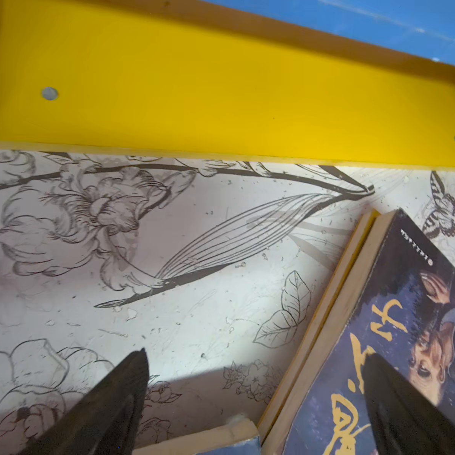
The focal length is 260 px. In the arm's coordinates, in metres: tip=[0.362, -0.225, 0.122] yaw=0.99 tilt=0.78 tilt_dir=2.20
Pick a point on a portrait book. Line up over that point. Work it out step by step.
Portrait book: pixel (417, 300)
Spot straight below the gripper: (204, 331)
Gap right in the picture ~ 0.171 m
Gap up in the picture ~ 0.019 m
Picture right, in the arm's axes = (cos(yaw), sin(yaw)) = (cos(0.99), sin(0.99)) = (0.549, 0.836)
Picture up, in the arm's axes = (-sin(yaw), cos(yaw)) = (-0.836, 0.549)
Move = gap right * picture right + gap up * picture up = 0.171 * (0.549, 0.836) + 0.019 * (-0.836, 0.549) = (0.078, 0.153) m
Goal = tip + move = (0.362, -0.225) + (0.078, 0.153) = (0.440, -0.072) m
Length of the move = sqrt(0.078**2 + 0.153**2) = 0.172 m
Lined up before moving (within 0.02 m)? 0.172 >= 0.02, so no
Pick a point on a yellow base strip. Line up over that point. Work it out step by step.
Yellow base strip: pixel (220, 110)
Spot straight below the gripper: (204, 331)
Gap right in the picture ~ 0.004 m
Gap up in the picture ~ 0.170 m
Picture right, in the arm's axes = (cos(yaw), sin(yaw)) = (cos(0.99), sin(0.99)) = (0.549, 0.836)
Picture up, in the arm's axes = (-sin(yaw), cos(yaw)) = (-0.836, 0.549)
Move = gap right * picture right + gap up * picture up = 0.004 * (0.549, 0.836) + 0.170 * (-0.836, 0.549) = (-0.140, 0.097) m
Goal = tip + move = (0.362, -0.225) + (-0.140, 0.097) = (0.222, -0.128) m
Length of the move = sqrt((-0.140)**2 + 0.097**2) = 0.170 m
Lined up before moving (within 0.02 m)? 0.170 >= 0.02, so no
